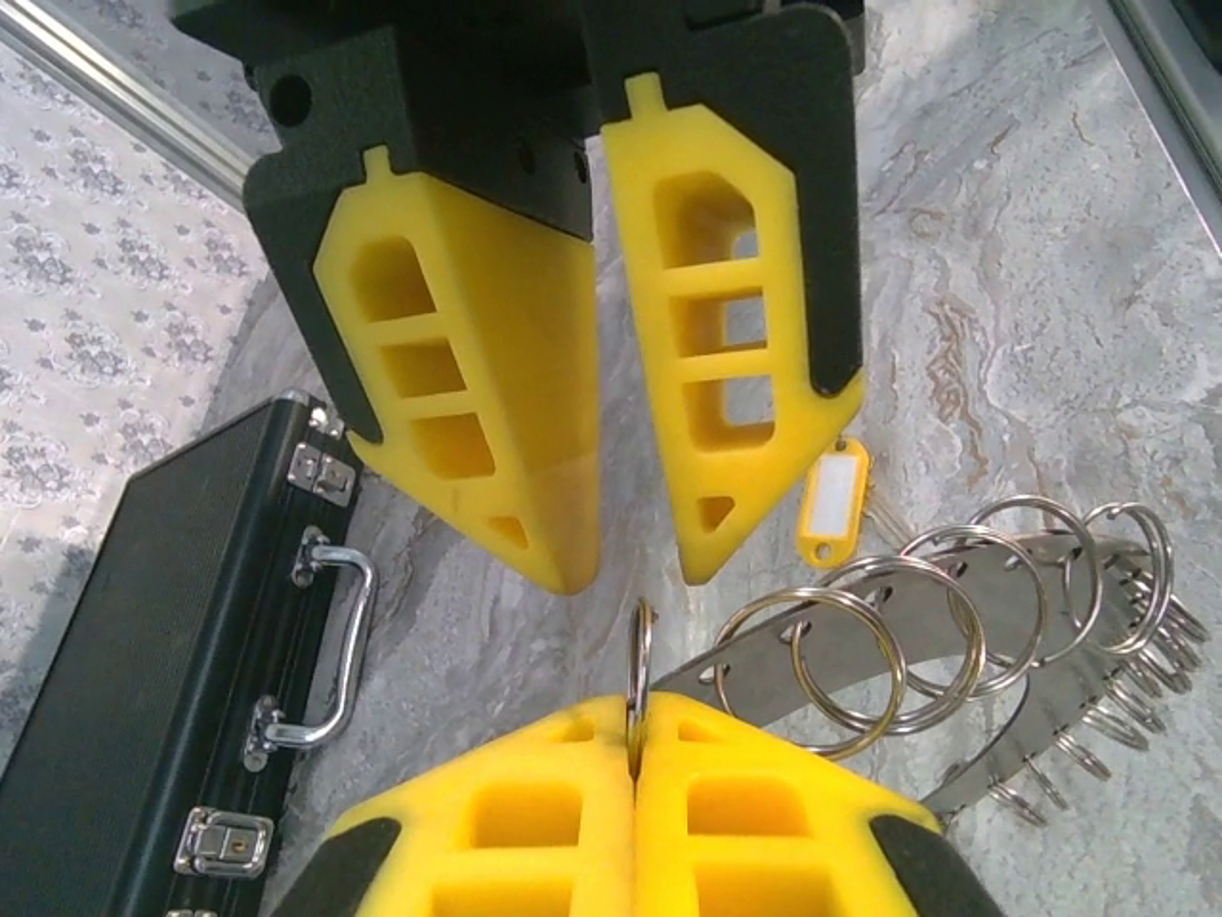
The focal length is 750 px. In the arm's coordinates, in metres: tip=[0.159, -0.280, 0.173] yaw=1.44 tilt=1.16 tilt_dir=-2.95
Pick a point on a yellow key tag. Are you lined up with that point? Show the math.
Yellow key tag: at (833, 501)
Where the gripper would land if lowered straight down: (985, 867)
Gap right in the image ≈ -0.019 m
Gap up in the image ≈ 0.116 m
Image right, in the arm's axes = (cos(yaw), sin(yaw)) = (cos(1.44), sin(1.44)) = (0.130, 0.991)
Image up, in the arm's axes = (-sin(yaw), cos(yaw)) = (-0.991, 0.130)
Move = gap right × image right + gap up × image up = -0.019 × (0.130, 0.991) + 0.116 × (-0.991, 0.130) = (-0.117, -0.004) m
New position = tip + move = (0.159, -0.280) + (-0.117, -0.004) = (0.042, -0.284) m
Distance to move = √((-0.117)² + (-0.004)²) = 0.117 m
Lined up (within 0.02 m)? 0.117 ≥ 0.02, so no
